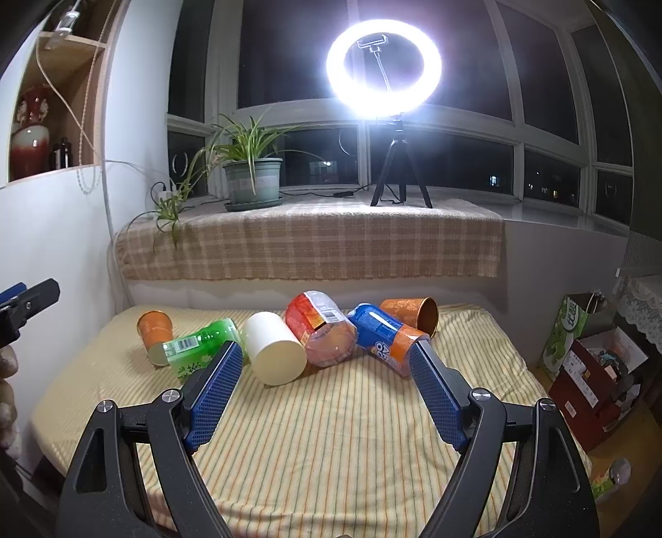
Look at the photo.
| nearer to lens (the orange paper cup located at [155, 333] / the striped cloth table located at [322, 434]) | striped cloth table |
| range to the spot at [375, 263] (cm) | 48.3 |
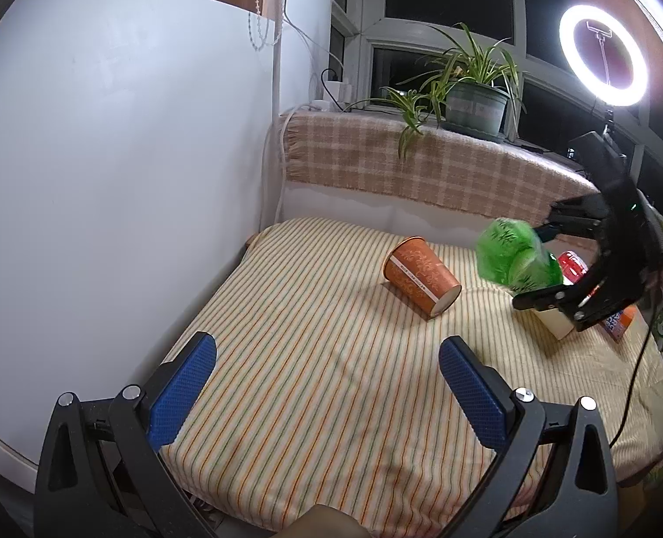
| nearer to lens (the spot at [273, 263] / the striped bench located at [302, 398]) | striped bench located at [302, 398] |
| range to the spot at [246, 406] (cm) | 20.4 |
